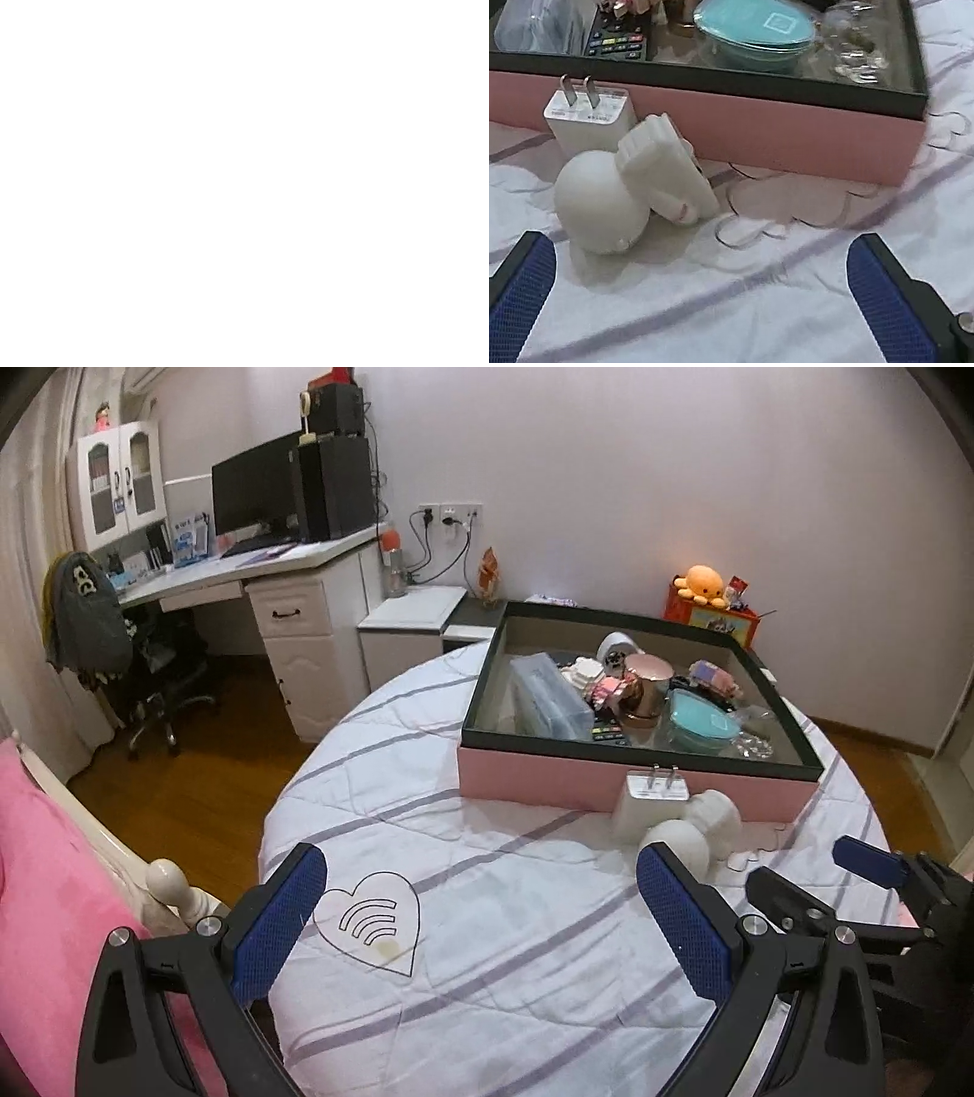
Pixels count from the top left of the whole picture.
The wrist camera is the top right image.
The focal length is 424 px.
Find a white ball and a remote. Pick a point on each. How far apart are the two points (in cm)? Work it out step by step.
White ball: pixel (601, 200), depth ≈ 16.6 cm
Remote: pixel (615, 40), depth ≈ 26.9 cm
Offset across the image ≈ 8.8 cm
Depth offset = 26.9 − 16.6 = 10.3 cm
Total distance = √(offset across the image² + depth offset²) = √(8.8² + 10.3²) = 13.5 cm
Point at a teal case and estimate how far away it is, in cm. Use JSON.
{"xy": [755, 23], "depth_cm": 23.4}
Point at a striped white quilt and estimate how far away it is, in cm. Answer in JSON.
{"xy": [707, 343], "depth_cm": 15.2}
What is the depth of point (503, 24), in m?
0.22
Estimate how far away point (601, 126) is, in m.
0.18
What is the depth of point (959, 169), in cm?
19.3
